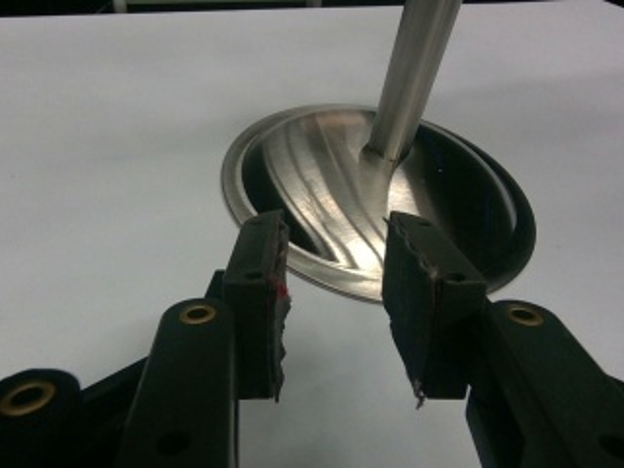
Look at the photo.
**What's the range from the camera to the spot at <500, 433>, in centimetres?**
6.5 cm

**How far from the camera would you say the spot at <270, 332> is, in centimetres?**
7.6 cm

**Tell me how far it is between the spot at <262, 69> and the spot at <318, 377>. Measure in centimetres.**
22.2 cm

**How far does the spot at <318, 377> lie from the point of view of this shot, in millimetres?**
129 mm

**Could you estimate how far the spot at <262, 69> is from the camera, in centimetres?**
28.4 cm

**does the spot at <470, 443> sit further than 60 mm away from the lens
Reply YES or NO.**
YES

